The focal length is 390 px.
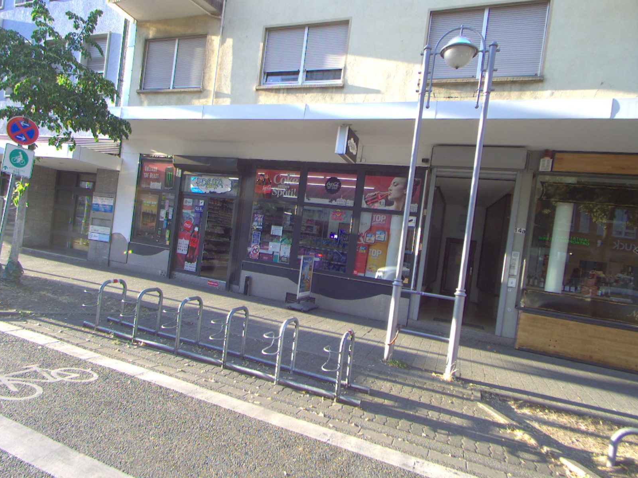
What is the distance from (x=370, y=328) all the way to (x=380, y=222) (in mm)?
2282

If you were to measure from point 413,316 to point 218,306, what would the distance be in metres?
4.04

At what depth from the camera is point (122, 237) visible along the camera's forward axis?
11.2m

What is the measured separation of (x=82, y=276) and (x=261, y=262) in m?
4.34

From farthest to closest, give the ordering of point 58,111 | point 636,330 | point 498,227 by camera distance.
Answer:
point 498,227 → point 636,330 → point 58,111

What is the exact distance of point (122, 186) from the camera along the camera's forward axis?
11.3 m

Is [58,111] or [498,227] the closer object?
[58,111]

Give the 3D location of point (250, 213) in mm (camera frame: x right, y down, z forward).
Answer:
(-1725, -614, 9775)

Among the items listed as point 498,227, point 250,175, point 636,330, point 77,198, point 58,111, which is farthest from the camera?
point 77,198

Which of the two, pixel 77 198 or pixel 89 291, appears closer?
pixel 89 291

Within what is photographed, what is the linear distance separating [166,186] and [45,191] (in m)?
5.79

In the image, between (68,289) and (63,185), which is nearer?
(68,289)

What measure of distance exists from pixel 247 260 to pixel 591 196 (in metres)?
7.19

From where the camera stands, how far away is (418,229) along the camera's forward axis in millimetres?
8299

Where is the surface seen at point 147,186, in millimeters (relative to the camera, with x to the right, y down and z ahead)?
(-4884, -1440, 10997)

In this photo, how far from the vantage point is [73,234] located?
13142 millimetres

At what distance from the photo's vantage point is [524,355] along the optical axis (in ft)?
23.8

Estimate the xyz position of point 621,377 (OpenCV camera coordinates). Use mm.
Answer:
(4947, 2200, 6682)

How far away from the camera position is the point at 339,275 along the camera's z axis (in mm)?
8900

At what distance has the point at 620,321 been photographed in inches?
279

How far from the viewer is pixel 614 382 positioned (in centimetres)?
623

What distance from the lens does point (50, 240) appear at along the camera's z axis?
1352cm

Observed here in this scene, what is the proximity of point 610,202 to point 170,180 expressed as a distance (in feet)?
32.6
